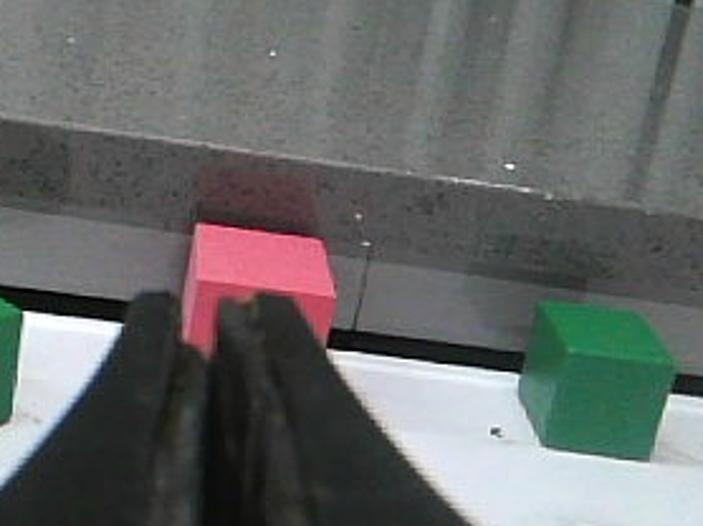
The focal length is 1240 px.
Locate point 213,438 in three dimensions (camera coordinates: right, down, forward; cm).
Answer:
(-1.3, 1.6, 11.6)

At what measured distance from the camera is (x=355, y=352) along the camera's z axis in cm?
61.6

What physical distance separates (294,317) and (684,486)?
47.8cm

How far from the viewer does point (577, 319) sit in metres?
0.580

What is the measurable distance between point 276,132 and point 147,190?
0.072 m

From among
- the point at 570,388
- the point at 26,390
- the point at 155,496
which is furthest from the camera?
the point at 570,388

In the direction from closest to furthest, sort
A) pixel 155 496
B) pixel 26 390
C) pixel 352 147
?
pixel 155 496
pixel 26 390
pixel 352 147

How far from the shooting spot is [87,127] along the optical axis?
0.555 meters

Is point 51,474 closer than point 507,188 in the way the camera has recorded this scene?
Yes

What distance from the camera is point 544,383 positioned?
57.3 centimetres

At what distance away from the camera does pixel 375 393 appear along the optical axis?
0.585 metres

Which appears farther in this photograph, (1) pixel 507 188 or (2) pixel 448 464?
(1) pixel 507 188

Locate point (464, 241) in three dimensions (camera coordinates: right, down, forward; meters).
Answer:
(0.053, -0.011, 0.598)

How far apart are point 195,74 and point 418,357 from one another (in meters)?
0.192

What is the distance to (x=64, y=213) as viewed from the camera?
1.875ft

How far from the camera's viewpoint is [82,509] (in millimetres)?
79

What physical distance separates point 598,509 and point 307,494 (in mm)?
468

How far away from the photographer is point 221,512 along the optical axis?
111 millimetres

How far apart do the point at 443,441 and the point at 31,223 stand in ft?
0.691

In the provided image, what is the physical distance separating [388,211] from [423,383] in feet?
0.271

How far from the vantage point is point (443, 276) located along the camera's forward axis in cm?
60.5

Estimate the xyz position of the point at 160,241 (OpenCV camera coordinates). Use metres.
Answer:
(-0.090, -0.010, 0.583)
